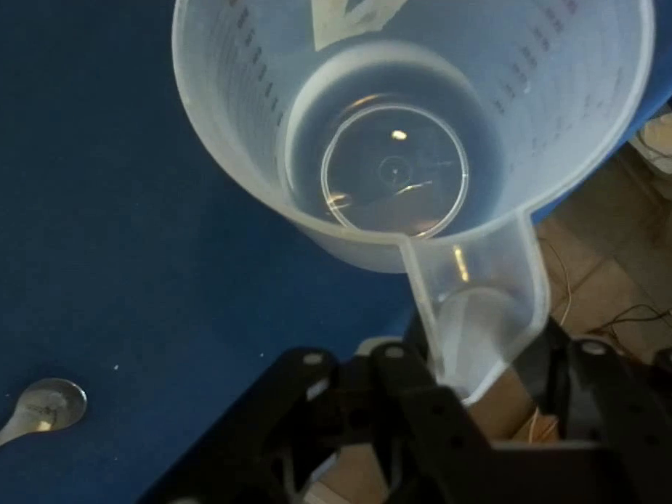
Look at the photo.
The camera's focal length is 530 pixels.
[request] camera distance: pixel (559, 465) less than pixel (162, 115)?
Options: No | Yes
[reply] Yes
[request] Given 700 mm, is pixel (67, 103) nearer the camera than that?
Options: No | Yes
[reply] Yes
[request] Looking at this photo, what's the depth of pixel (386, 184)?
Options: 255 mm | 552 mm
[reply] 255 mm
